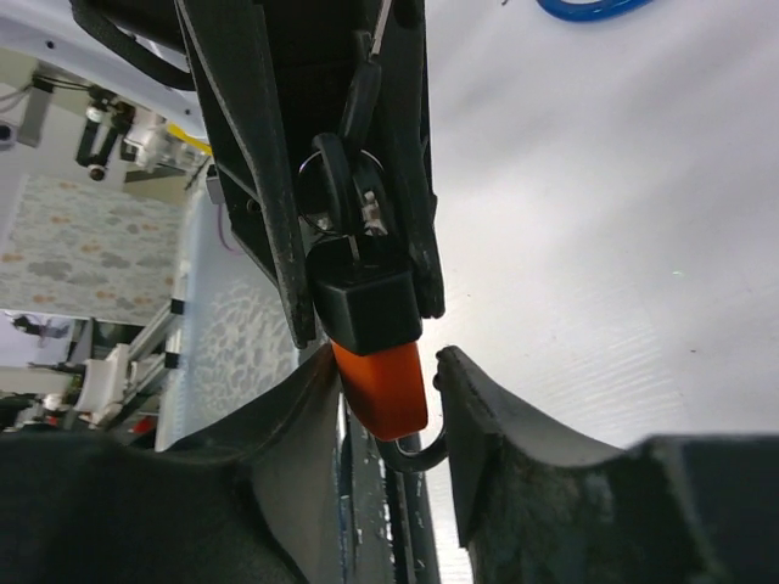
**Question:** Figure out the distance from the fingertips to the orange plastic lock cylinder seen at (382, 382).
**Answer:** Roughly 4.1 cm

